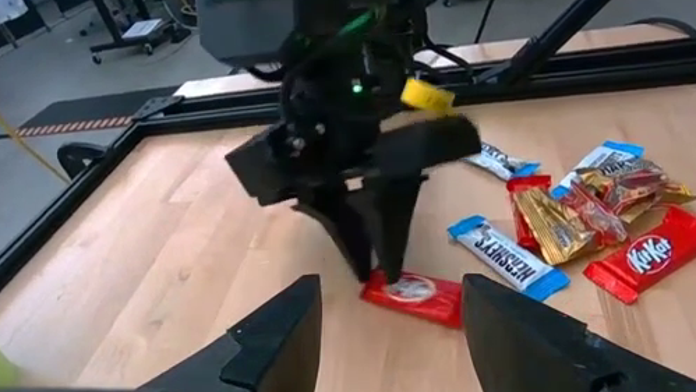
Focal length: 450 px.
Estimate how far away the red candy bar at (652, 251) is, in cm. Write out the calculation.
Actual size ≈ 3.1 cm
Edge pixels: (641, 236), (669, 274)
Apparent size = √((669 - 641)² + (274 - 236)²) = 47 px
Depth = focal length × actual size / apparent size = 450 × 3.1 / 47 = 29.7 cm
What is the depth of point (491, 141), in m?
0.469
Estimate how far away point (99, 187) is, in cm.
56.9
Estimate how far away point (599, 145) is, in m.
0.428
